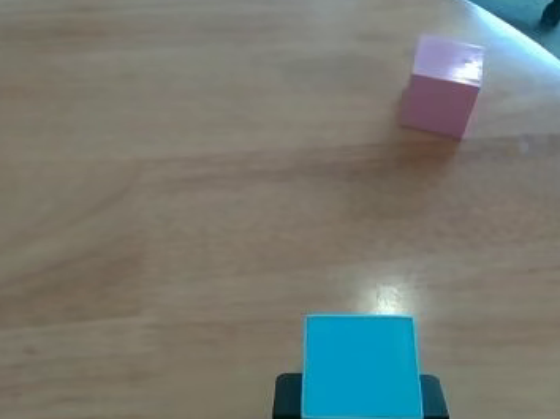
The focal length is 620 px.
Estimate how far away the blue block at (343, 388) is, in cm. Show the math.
Real size ≈ 2.9 cm
Endpoints: (302, 388), (420, 388)
Size in pixels = 420 − 302 = 118 px
Distance = focal length × real size / size in pixels = 620 × 2.9 / 118 = 15.2 cm
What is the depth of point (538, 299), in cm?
23.4
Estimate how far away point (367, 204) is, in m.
0.255
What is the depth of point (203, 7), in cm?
32.9
